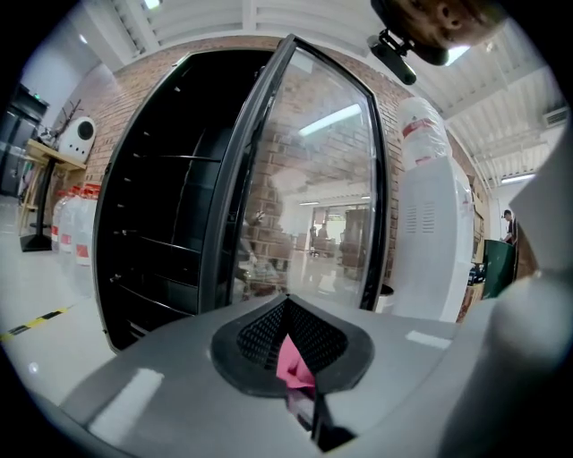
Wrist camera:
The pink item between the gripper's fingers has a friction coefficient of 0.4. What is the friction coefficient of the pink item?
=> 0.4
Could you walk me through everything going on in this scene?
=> A wide fisheye view shows a bright indoor space with a brick wall and a white ceiling. A tall black cabinet with shelves stands with its glass door open, and large clear bottles and a white appliance are nearby. In the foreground, a gripper with black textured fingers has something pink between them.
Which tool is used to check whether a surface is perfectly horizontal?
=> A spirit level
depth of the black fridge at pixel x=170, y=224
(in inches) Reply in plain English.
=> 17.7 inches, roughly.
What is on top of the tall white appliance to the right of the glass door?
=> A large clear water bottle is on top of it.
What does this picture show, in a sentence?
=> It shows a gripper with something pink in its jaws in front of a black shelved cabinet whose glass door is open.
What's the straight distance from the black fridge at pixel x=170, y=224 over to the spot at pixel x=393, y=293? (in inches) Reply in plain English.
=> Just about 35.6 inches.
